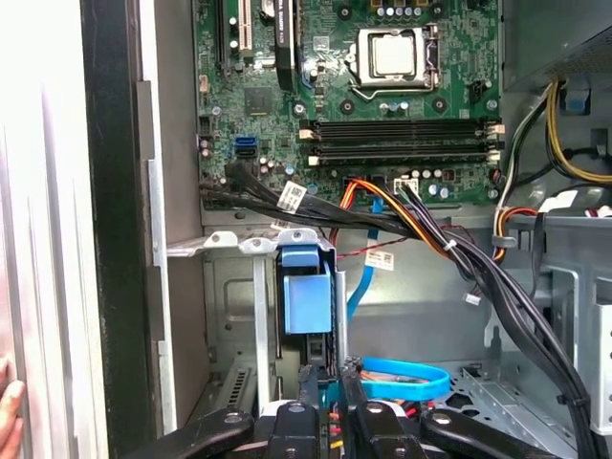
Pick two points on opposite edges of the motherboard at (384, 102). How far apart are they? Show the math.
True span ≈ 24.3 cm
Endpoints: (198, 102), (498, 102)
Apparent span = 498 - 198 = 300 px
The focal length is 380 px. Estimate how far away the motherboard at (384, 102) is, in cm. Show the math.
Distance from the camera = focal length × true span / apparent span = 380 × 24.3 / 300 = 30.8 cm
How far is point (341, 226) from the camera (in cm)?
25.3
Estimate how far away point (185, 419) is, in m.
0.234
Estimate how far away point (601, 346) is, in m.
0.170
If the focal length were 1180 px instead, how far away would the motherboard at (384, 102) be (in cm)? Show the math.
Distance from the camera = focal length × true span / apparent span = 1180 × 24.3 / 300 = 95.6 cm
